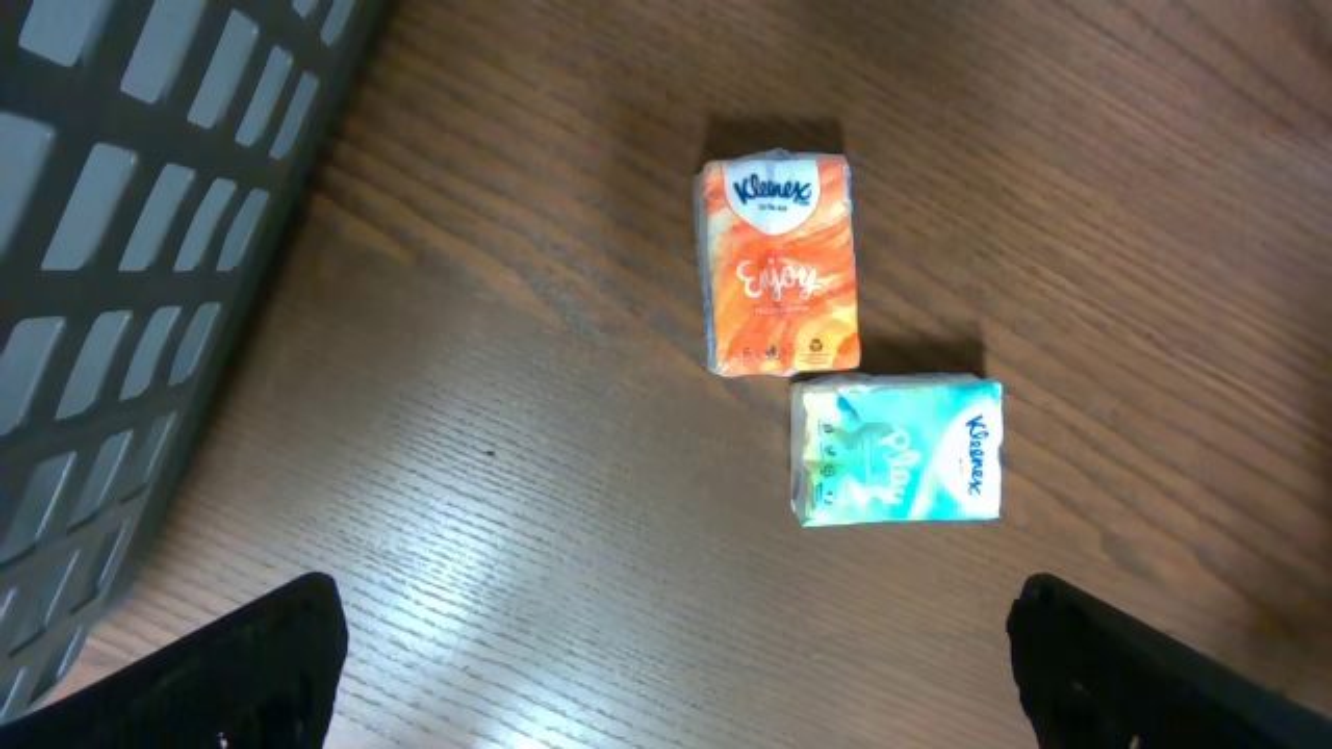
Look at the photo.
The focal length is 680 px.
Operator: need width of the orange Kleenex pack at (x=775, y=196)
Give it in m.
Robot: 0.053
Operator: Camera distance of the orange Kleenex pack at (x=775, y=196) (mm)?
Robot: 230
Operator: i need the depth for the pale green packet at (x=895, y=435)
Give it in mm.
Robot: 237
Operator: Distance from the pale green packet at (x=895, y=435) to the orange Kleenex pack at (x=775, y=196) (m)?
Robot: 0.093
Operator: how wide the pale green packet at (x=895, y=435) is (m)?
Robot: 0.051
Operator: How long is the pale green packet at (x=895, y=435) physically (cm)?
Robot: 7.3
